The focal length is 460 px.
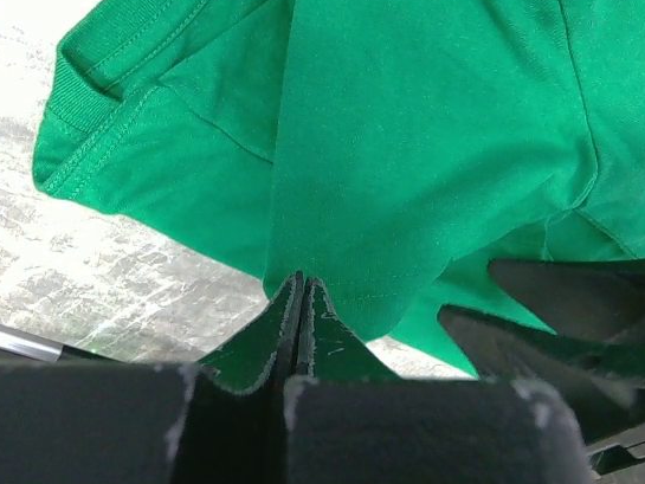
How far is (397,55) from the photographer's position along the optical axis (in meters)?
0.181

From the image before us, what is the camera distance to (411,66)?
0.605 feet

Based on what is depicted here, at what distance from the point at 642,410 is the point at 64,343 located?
0.859 feet

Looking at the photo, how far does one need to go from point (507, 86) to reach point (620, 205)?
0.105m

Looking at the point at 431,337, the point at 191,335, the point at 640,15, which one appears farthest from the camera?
the point at 431,337

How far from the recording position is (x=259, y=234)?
0.223 meters

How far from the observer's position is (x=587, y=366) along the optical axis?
0.163m

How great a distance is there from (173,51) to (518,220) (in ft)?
0.586

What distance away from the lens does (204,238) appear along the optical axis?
0.218m

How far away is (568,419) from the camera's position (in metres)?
0.032

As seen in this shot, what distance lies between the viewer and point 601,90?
208mm

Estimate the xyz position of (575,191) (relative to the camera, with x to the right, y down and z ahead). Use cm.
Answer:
(12.5, -2.5, 22.6)

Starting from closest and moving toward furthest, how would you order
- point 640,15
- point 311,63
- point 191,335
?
1. point 311,63
2. point 640,15
3. point 191,335

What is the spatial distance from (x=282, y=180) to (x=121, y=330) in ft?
0.449

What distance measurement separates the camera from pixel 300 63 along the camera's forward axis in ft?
0.564

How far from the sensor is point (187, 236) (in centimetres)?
21.5

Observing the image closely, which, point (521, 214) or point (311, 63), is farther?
point (521, 214)

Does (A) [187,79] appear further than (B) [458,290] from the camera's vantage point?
No

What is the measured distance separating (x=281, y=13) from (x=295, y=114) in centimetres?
3.8

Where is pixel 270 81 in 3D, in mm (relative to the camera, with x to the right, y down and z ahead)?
(-21, -65, 185)

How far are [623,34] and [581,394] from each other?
0.154 m

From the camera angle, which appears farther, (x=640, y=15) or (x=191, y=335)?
(x=191, y=335)

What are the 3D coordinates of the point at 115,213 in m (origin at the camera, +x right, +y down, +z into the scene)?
(-0.088, -0.012, 0.195)
